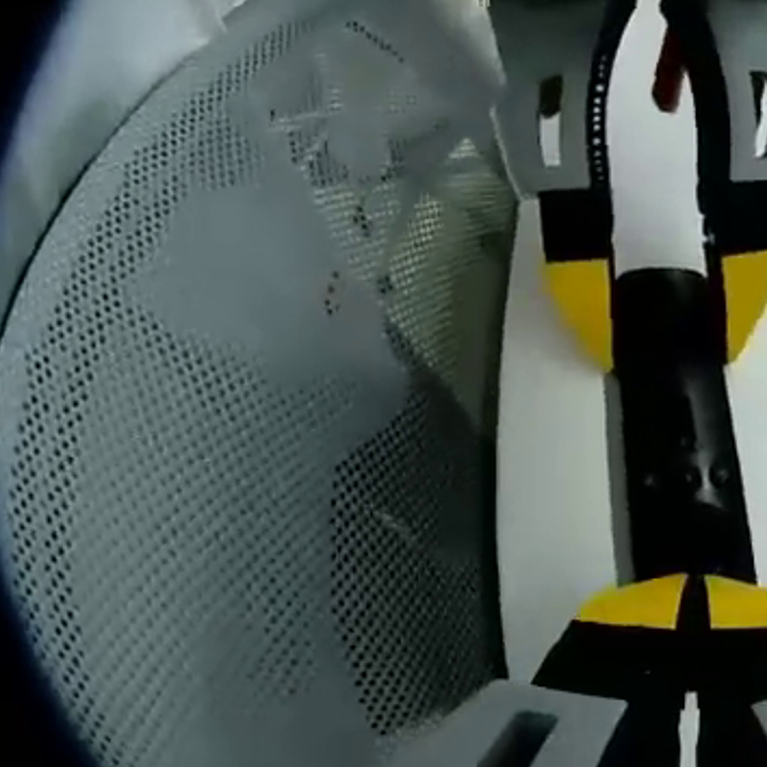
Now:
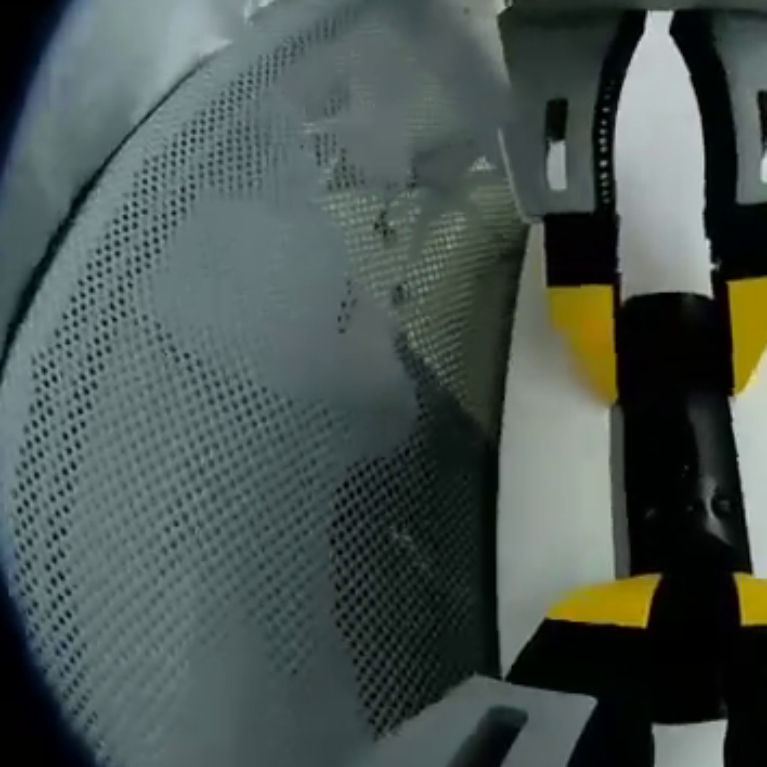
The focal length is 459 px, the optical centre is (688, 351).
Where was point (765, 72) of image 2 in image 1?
[758, 52]
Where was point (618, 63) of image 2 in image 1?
[610, 42]
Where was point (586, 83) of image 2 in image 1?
[579, 61]
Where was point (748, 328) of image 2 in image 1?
[741, 302]
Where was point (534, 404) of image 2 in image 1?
[529, 374]
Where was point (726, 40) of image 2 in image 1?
[719, 20]
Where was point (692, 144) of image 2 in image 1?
[682, 126]
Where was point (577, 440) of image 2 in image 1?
[574, 416]
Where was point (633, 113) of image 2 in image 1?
[621, 91]
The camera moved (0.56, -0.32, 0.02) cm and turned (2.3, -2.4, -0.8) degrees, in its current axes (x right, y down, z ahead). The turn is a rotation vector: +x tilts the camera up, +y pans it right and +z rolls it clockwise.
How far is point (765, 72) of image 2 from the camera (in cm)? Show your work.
Same point in image 1: (758, 52)
Lens distortion: too large to triangulate
Depth ≈ 10.8 cm
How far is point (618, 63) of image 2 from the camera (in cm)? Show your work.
Same point in image 1: (610, 42)
Lens distortion: too large to triangulate
Depth ≈ 10.8 cm
